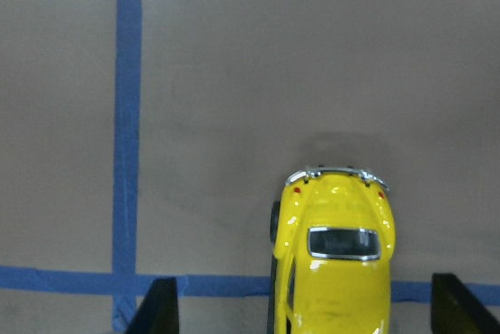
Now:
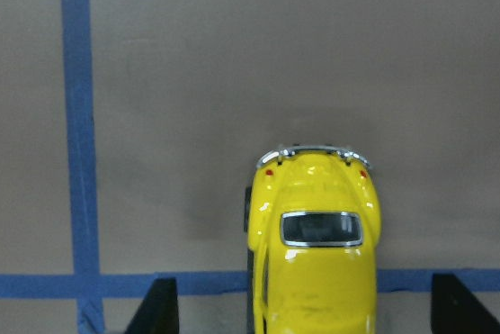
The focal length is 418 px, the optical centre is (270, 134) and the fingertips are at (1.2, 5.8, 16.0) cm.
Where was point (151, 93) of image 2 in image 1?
[192, 113]
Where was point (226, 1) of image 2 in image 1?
[264, 34]
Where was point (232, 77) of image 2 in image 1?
[265, 102]
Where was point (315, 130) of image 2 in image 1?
[337, 152]
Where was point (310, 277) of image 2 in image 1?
[332, 285]
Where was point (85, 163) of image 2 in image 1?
[129, 173]
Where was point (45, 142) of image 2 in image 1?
[94, 153]
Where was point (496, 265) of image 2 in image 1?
[496, 281]
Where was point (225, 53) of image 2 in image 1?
[260, 80]
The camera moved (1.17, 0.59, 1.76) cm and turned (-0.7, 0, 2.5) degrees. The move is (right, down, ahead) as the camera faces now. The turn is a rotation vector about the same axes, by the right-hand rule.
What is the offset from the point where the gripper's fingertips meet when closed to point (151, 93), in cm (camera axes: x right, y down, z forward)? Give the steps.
Same point in image 1: (192, 113)
Lens distortion: small
Corrected for the turn = (192, 113) rotated by (0.7, 0, -2.5) degrees = (191, 111)
Shift in x = 191 - 151 = 40 px
Pixels from centre = 191 - 270 = -79 px
Depth = (focal length * move right - pixels from centre * move ahead) / shift = (418 * 1.17 - (-79) * 1.76) / 40 = (489.06 - (-139.04)) / 40 = 628.1 / 40 = 15.7 cm
Right of the camera = (x - centre x) * depth / focal length = (151 - 270) * 15.7 / 418 = -4.5 cm
Down from the camera = (y - centre y) * depth / focal length = (93 - 134) * 15.7 / 418 = -1.5 cm
Offset = (right, down, depth) - fingertips = (-4.5, -1.5, 15.7) - (1.2, 5.8, 16.0) = (-5.7, -7.3, -0.3) cm
Would the fingertips close on that exact spot? no
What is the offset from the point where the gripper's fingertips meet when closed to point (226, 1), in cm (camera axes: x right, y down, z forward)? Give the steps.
Same point in image 1: (264, 34)
Lens distortion: small
Corrected for the turn = (264, 34) rotated by (0.7, 0, -2.5) degrees = (260, 29)
Shift in x = 260 - 226 = 34 px
Pixels from centre = 260 - 270 = -10 px
Depth = (focal length * move right - pixels from centre * move ahead) / shift = (418 * 1.17 - (-10) * 1.76) / 34 = (489.06 - (-17.6)) / 34 = 506.66 / 34 = 14.9 cm
Right of the camera = (x - centre x) * depth / focal length = (226 - 270) * 14.9 / 418 = -1.6 cm
Down from the camera = (y - centre y) * depth / focal length = (1 - 134) * 14.9 / 418 = -4.7 cm
Offset = (right, down, depth) - fingertips = (-1.6, -4.7, 14.9) - (1.2, 5.8, 16.0) = (-2.8, -10.5, -1.1) cm
Would the fingertips close on that exact spot? no
